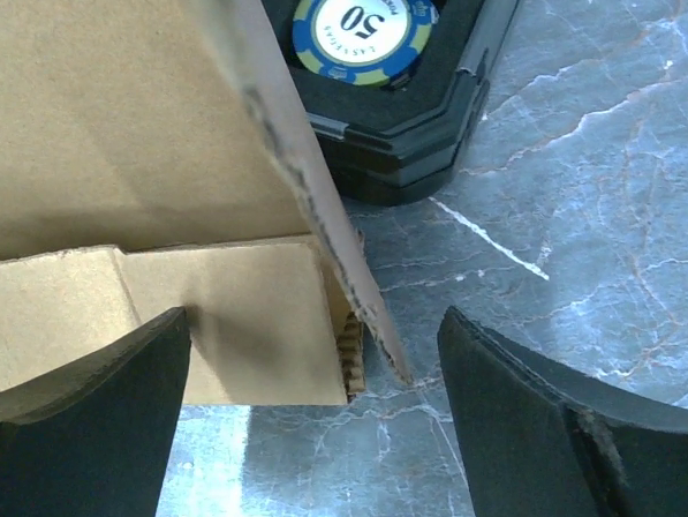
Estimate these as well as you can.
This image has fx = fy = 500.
viewer distance to pixel (394,177) ... 5.4 in
extra depth of pixel (567,92) over pixel (106,464) ... 3.6 in
depth at pixel (395,462) ... 6.3 in
pixel (379,284) camera depth ... 6.9 in
pixel (439,317) range from camera ... 6.6 in
lens-to-pixel (410,472) distance ... 6.2 in
